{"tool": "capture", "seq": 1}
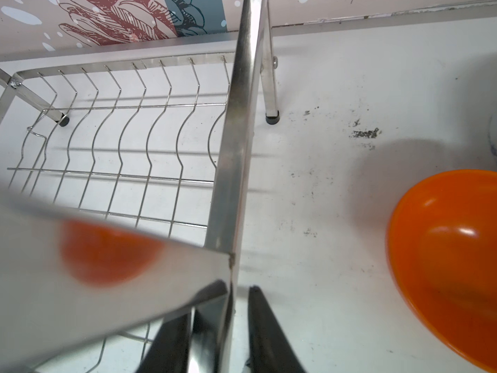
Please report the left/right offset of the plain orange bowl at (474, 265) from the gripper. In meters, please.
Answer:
Right: 0.190 metres
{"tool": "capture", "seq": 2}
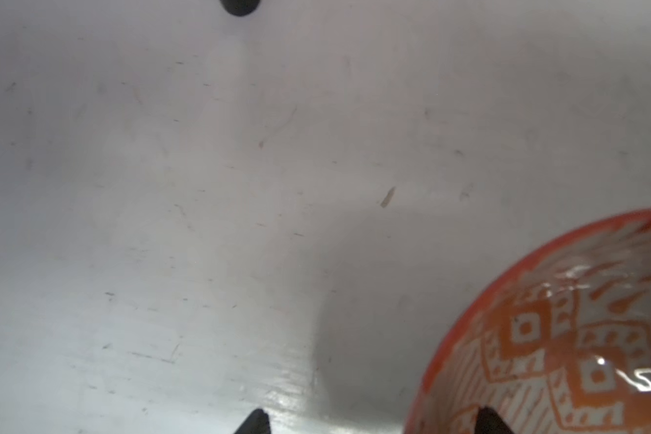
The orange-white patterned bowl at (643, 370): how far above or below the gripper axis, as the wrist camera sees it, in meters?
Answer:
Up: 0.005 metres
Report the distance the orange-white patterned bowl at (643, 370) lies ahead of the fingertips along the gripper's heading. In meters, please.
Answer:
Around 0.013 metres
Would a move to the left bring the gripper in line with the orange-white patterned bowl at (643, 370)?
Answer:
No
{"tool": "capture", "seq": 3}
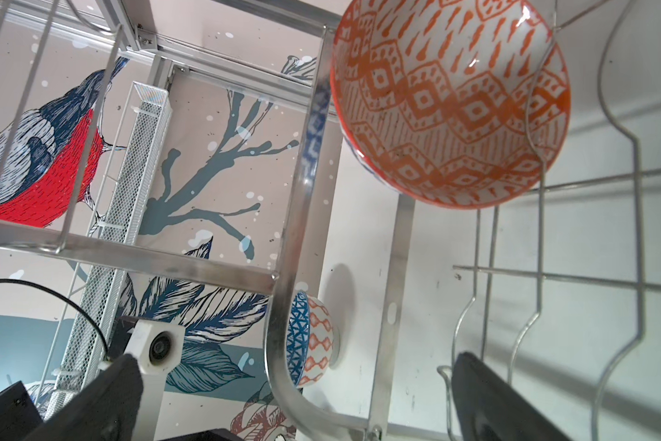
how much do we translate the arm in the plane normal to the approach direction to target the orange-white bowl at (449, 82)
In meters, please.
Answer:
Right: 0.094 metres / up: 0.056 metres
